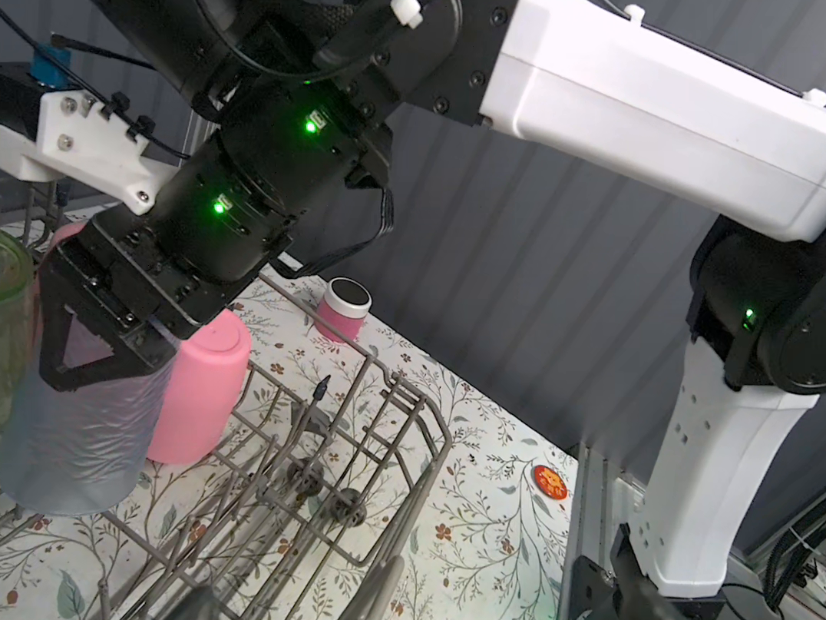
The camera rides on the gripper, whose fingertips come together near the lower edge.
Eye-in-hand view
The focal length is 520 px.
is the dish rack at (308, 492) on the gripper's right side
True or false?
false
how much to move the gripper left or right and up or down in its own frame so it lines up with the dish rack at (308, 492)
You'd move 3.9 in to the left and 10.4 in down.
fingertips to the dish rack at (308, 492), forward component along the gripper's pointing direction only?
I'd say 12.0 in.
